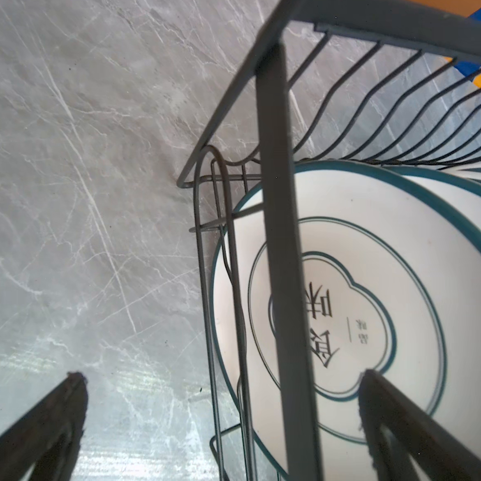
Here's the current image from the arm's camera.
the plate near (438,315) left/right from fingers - Right by 9.8 centimetres
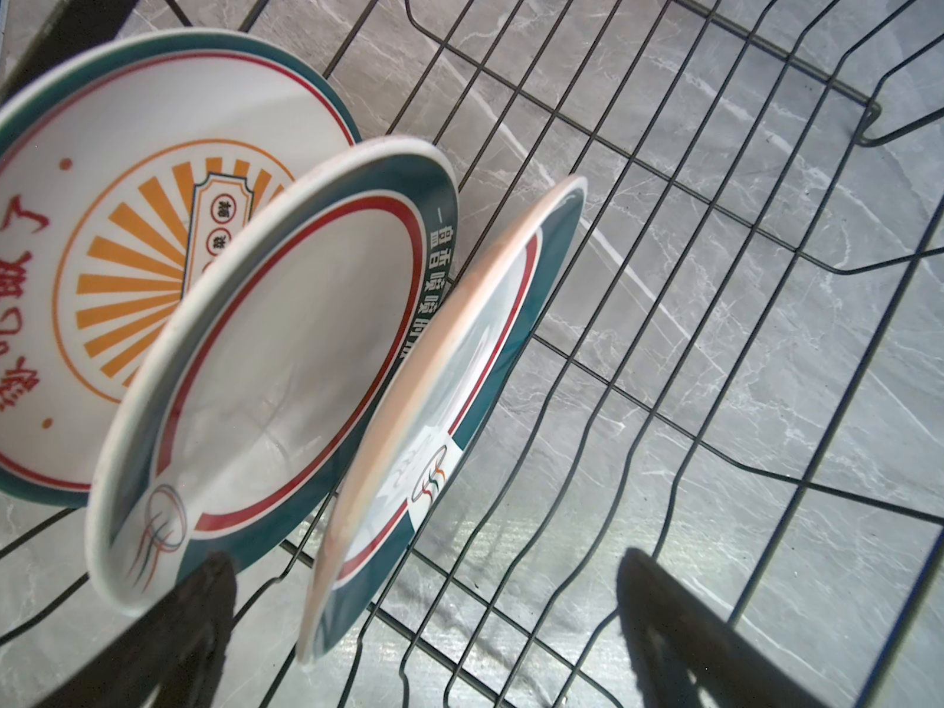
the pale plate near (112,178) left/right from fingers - Left by 9.4 centimetres
